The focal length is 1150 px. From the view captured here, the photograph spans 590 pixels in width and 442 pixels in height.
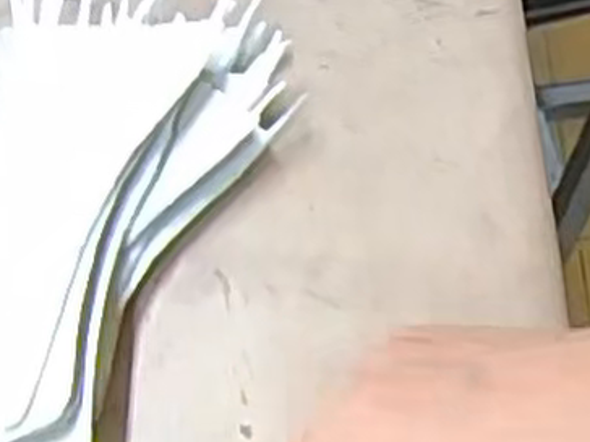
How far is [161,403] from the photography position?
1.180 feet

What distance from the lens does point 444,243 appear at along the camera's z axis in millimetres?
391

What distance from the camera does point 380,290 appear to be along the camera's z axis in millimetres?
380

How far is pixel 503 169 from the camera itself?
40.6cm

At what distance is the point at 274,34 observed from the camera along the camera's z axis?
0.421 meters

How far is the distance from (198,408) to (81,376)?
0.041 metres

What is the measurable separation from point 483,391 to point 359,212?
0.132 meters

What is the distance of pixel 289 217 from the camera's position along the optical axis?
1.295 ft

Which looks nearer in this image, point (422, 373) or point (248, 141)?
point (422, 373)

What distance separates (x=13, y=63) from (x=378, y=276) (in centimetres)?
14.9

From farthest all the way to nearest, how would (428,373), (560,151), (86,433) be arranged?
(560,151) > (86,433) > (428,373)

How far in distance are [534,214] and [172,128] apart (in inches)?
4.96

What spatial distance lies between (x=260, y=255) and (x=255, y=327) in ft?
0.086

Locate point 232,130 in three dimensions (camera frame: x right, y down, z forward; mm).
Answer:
(-22, -32, 399)

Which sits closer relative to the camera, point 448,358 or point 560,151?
point 448,358

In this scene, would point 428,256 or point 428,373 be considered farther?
point 428,256

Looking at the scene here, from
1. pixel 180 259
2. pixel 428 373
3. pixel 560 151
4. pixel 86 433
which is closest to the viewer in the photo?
pixel 428 373

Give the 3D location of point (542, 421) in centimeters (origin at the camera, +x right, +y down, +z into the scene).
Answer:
(5.6, 4.5, 26.5)

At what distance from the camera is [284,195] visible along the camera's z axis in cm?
40.1

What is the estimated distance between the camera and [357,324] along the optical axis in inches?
14.67

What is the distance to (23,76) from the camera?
0.402m

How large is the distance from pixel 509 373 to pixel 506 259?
116 millimetres

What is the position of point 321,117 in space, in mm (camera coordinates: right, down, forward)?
(10, -38, 418)
